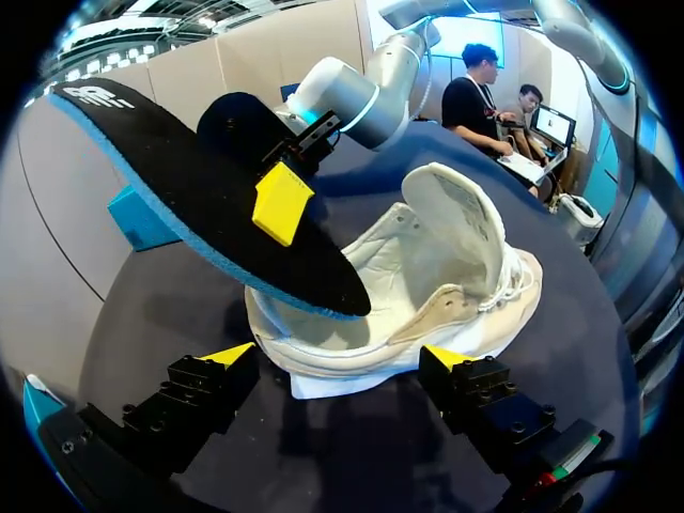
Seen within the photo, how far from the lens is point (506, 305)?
0.485 ft

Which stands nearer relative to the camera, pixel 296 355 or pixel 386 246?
pixel 296 355

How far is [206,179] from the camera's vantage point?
0.260 feet

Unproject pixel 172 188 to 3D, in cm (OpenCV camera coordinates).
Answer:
(-5.6, -2.5, 5.8)

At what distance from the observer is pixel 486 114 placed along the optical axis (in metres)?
0.88

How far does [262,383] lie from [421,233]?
0.20 metres

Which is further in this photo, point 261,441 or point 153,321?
point 153,321

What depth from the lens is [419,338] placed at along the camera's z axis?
11.7cm

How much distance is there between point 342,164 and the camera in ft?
1.63

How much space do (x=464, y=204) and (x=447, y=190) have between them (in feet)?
0.04

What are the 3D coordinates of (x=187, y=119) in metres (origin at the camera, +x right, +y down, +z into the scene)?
(-1.603, -1.509, 1.620)

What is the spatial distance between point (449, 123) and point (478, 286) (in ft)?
4.53

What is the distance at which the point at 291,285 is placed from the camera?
0.278 feet

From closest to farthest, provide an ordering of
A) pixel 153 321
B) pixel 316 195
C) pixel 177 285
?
pixel 153 321 < pixel 177 285 < pixel 316 195

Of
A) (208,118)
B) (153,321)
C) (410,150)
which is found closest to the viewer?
(208,118)

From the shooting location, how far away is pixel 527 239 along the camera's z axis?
27.6cm

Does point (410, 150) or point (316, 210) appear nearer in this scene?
point (316, 210)

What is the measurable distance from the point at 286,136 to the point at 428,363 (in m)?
0.19

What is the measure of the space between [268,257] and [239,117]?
0.14 meters

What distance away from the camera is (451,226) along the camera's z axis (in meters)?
0.13

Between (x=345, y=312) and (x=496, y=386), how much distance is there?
76 millimetres

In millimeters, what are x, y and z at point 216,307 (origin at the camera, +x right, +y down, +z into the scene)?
(-157, 58, 254)

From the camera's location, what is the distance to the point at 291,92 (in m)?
1.22
